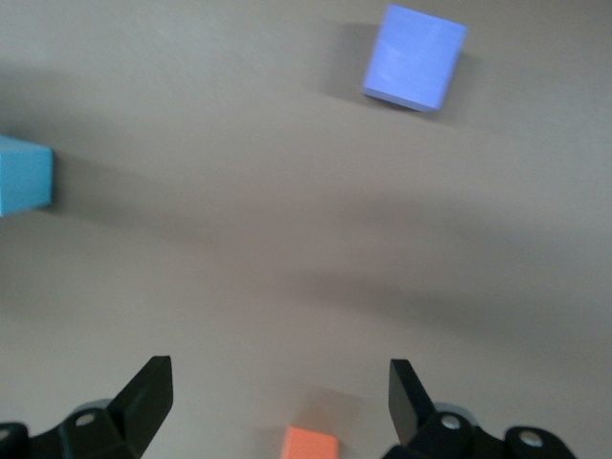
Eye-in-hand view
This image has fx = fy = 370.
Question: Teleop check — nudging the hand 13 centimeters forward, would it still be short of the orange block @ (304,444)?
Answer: Yes.

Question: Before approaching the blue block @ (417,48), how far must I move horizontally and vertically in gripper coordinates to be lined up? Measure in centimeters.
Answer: 9.4 centimeters to the right and 18.3 centimeters up.

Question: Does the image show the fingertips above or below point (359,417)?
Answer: Above.

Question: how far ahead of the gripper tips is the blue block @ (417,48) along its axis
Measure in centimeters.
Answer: About 13.5 centimeters.

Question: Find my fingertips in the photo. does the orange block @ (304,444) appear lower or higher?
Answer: Lower.

